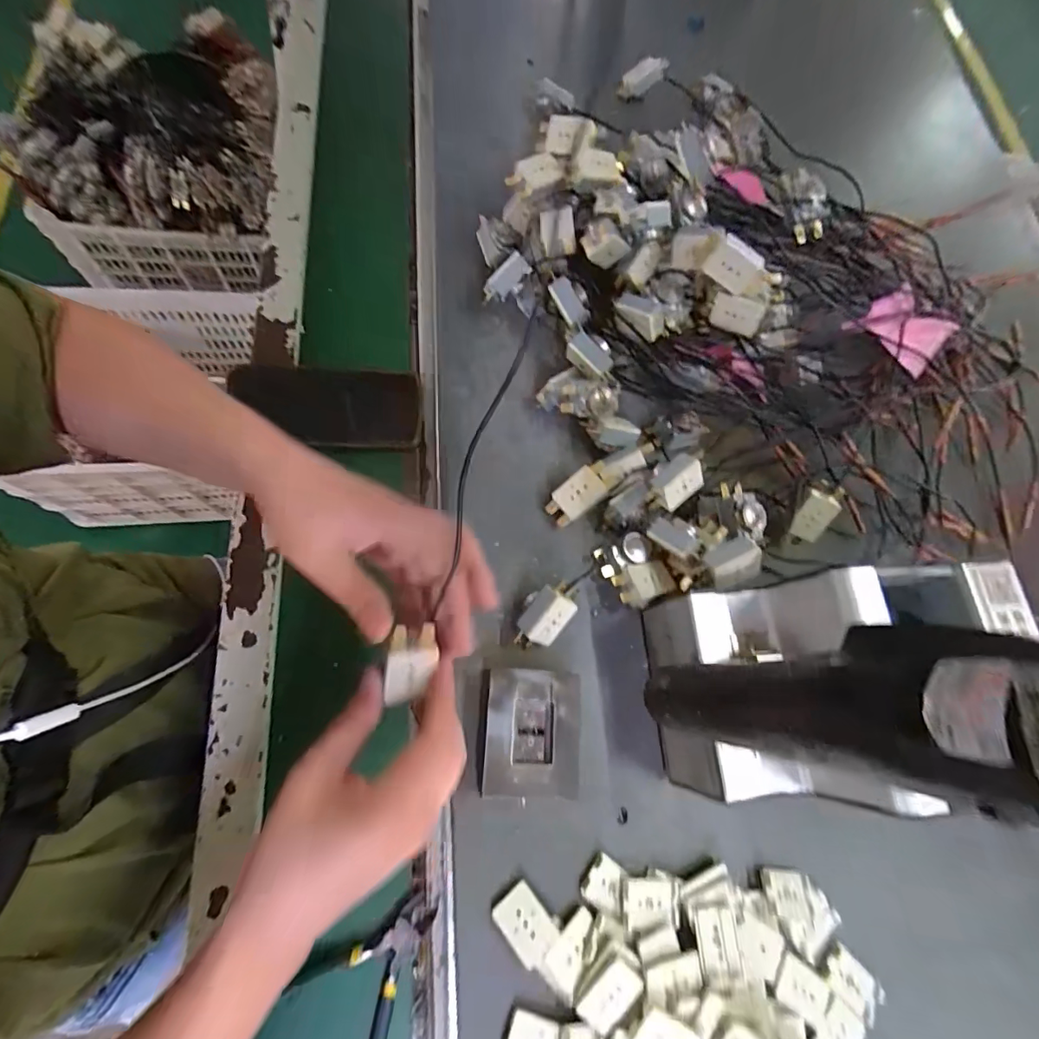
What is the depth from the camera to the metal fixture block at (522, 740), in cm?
34.3
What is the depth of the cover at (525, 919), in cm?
31.2
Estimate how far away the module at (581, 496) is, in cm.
40.4
